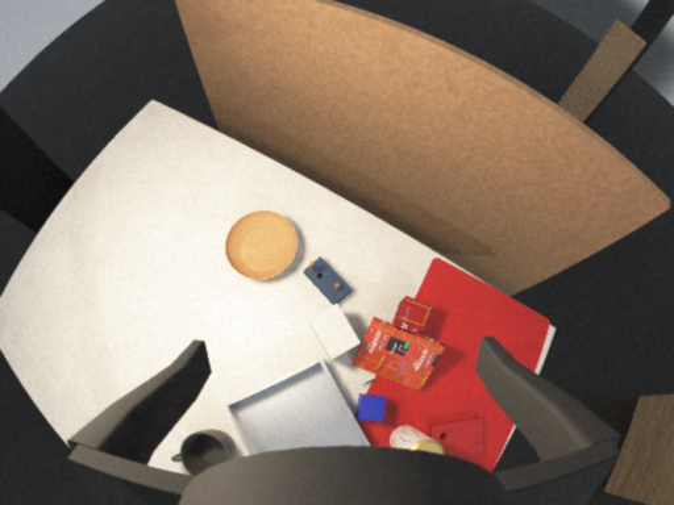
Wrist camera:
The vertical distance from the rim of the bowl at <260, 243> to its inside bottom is 30 mm.
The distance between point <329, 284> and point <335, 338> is 110 mm.
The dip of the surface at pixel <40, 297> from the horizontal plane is 0 deg.
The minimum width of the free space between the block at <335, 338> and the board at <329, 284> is 8 mm.
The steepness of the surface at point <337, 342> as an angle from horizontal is 0 deg.
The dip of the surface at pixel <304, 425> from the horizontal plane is 0 deg.
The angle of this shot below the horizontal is 70 deg.
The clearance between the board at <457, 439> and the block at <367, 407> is 90 mm.
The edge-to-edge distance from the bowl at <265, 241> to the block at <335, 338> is 98 mm.
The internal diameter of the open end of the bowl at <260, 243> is 129 mm.
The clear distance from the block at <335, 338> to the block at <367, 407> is 74 mm.
